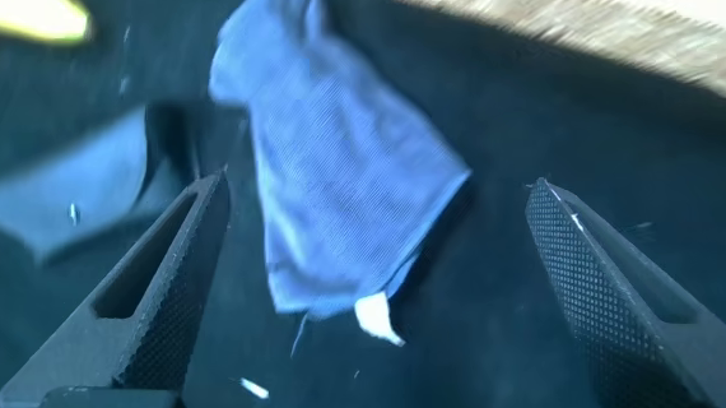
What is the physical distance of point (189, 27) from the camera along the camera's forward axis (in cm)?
27.8

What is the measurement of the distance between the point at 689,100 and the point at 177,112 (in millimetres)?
293

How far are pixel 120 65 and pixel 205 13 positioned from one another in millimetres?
77

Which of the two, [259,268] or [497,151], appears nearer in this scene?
[497,151]

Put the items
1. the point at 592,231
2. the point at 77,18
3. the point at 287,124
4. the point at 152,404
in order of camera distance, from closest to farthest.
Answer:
the point at 152,404 → the point at 592,231 → the point at 287,124 → the point at 77,18

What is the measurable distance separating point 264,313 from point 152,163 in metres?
0.120

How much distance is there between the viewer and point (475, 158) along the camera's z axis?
23.6cm

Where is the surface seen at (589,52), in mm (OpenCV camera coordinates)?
(117, -78, 219)

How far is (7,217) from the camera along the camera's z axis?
0.284 metres

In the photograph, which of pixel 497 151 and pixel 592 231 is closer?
pixel 592 231

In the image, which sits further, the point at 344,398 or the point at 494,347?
the point at 344,398

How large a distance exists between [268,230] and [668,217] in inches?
8.65

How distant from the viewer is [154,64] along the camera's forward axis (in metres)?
0.285

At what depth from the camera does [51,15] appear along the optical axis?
277 mm

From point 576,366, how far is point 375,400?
11.8 centimetres

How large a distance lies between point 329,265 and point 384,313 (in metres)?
0.042

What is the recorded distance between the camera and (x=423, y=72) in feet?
0.791

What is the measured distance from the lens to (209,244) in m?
0.109

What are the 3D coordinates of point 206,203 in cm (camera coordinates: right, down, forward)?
(-4.1, 0.0, 10.8)

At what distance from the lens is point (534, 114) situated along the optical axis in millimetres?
228

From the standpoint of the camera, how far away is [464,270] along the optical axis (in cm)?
24.0

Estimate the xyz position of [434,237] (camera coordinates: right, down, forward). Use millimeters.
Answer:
(42, 20, 243)

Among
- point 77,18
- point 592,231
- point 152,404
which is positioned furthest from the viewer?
point 77,18
